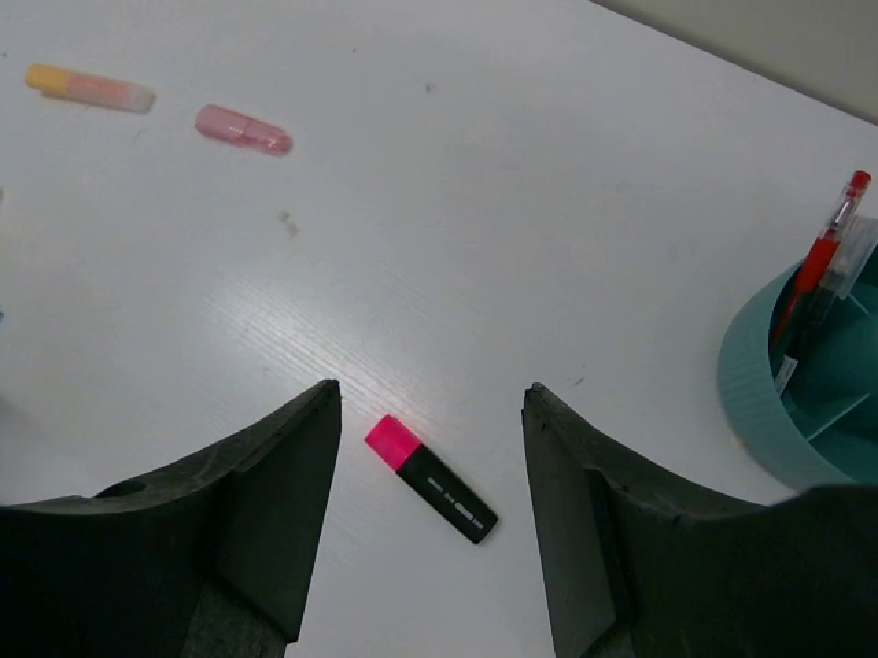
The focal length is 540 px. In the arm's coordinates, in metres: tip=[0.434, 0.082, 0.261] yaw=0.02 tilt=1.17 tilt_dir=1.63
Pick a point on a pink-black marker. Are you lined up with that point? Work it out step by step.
Pink-black marker: at (391, 439)
Where the gripper would land if lowered straight down: (474, 451)
Gap right in the picture ≈ -0.057 m
Gap up in the picture ≈ 0.007 m
Picture right, in the arm's axes = (cos(yaw), sin(yaw)) = (cos(0.02), sin(0.02)) = (1.000, 0.020)
Picture up, in the arm's axes = (-sin(yaw), cos(yaw)) = (-0.020, 1.000)
Move = gap right × picture right + gap up × picture up = -0.057 × (1.000, 0.020) + 0.007 × (-0.020, 1.000) = (-0.057, 0.006) m
Goal = tip + move = (0.434, 0.082) + (-0.057, 0.006) = (0.377, 0.088) m
Distance to move = √((-0.057)² + 0.006²) = 0.057 m
Lined up (within 0.02 m)? 0.057 ≥ 0.02, so no
